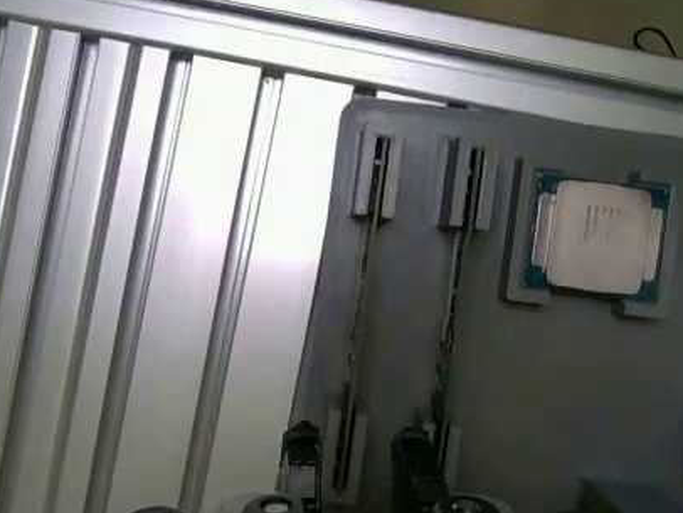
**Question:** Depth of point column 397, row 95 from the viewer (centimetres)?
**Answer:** Close to 28.0 cm.

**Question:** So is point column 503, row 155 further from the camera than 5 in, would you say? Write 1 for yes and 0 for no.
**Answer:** 1

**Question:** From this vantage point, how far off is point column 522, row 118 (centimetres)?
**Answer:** Roughly 27.5 cm from the viewpoint.

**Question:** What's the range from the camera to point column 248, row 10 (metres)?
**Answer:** Point column 248, row 10 sits about 0.276 m away.

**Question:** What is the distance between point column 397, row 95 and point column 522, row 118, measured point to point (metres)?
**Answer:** Around 0.052 m.

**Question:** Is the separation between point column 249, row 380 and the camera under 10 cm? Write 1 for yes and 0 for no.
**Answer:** 0

